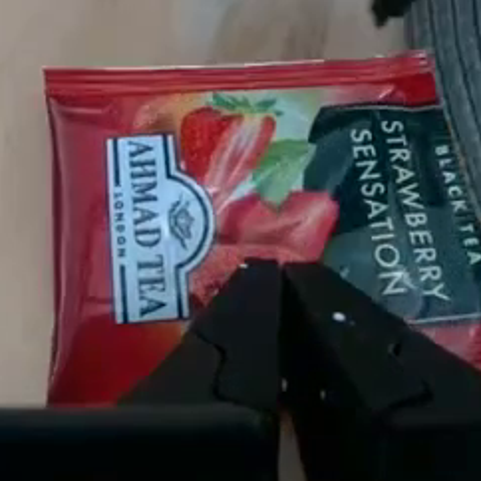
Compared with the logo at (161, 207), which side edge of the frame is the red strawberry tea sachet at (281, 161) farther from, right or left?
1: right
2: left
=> 2
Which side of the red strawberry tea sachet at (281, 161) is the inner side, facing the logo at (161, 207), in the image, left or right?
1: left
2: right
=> 1
